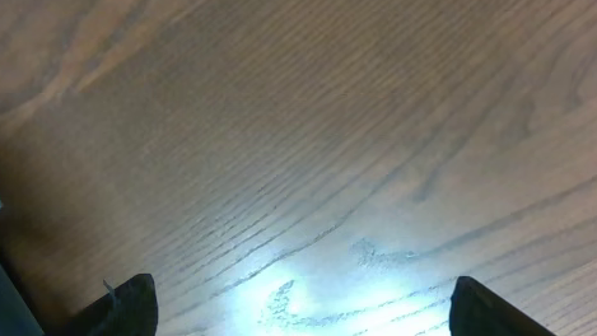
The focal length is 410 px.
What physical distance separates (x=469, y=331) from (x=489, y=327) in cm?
1.1

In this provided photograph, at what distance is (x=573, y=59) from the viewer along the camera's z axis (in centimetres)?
24.7

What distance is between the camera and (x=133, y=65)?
0.259 m

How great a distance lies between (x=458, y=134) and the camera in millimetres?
259

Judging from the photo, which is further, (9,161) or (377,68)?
(9,161)

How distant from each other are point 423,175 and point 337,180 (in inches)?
2.16

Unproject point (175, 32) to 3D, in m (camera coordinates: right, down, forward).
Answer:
(-0.077, -0.084, 0.254)

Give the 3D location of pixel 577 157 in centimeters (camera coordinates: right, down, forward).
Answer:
(17.8, -0.7, 25.9)

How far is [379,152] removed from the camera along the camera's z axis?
0.264m

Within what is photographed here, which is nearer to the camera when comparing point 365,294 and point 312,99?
point 312,99

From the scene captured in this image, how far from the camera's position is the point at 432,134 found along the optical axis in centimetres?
26.0

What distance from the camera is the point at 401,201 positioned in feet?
0.884

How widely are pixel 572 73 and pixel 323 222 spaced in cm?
18.0

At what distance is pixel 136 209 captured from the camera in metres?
0.278

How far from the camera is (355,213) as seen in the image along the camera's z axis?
272mm

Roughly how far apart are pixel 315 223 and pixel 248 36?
0.127m

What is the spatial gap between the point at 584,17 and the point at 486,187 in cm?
11.8

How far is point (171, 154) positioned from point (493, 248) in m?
0.221

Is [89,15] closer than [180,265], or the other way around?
[89,15]

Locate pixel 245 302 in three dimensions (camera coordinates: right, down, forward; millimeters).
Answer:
(-37, 93, 288)

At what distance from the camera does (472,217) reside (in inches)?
10.61
